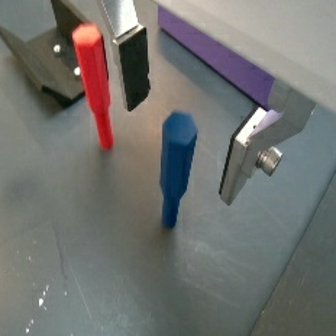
Query: Looking at the picture, what's the actual width of the red peg at x=93, y=86?
Result: 22 millimetres
Query: how far the fixture at x=46, y=66 from the purple slab at x=225, y=63
Result: 244 millimetres
Query: Tell me how far into the scene the purple slab at x=225, y=63 sits, measured from the camera.
Result: 309 millimetres
